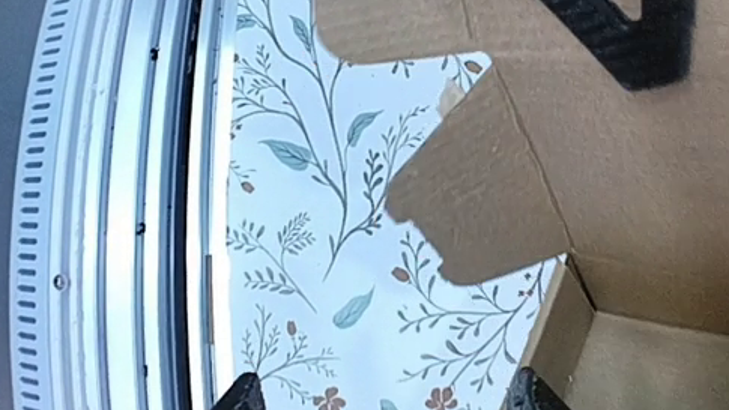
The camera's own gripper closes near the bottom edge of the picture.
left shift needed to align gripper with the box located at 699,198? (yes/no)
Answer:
No
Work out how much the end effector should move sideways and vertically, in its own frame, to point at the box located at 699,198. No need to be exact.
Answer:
You'd move 8 cm right and 2 cm up.
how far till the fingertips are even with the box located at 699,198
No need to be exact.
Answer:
Close to 4 cm.
